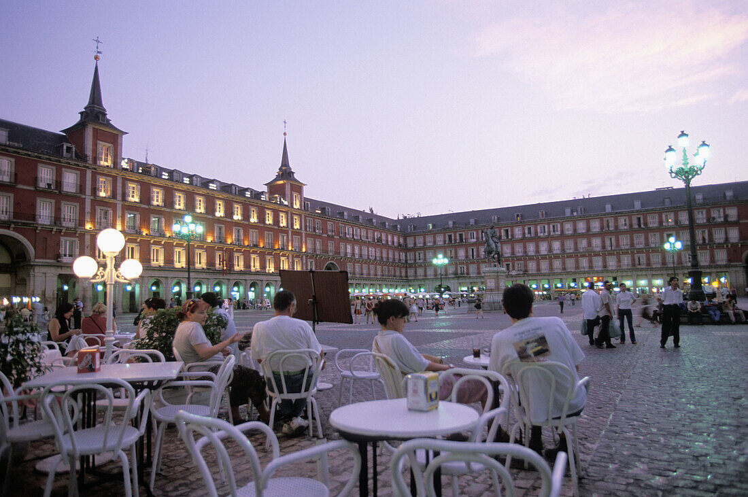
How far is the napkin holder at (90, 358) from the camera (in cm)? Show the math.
Opposite edges: (89, 346), (89, 372)
Real size ≈ 19.7 cm
Size in pixels = 372 - 346 = 26 px
Focal length ≈ 470 px
Depth = focal length * real size / size in pixels = 470 * 19.7 / 26 = 356.1 cm
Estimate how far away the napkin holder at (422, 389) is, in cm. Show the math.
Opposite edges: (422, 372), (422, 411)
Real size ≈ 19.3 cm
Size in pixels = 411 - 372 = 39 px
Depth = focal length * real size / size in pixels = 470 * 19.3 / 39 = 232.6 cm
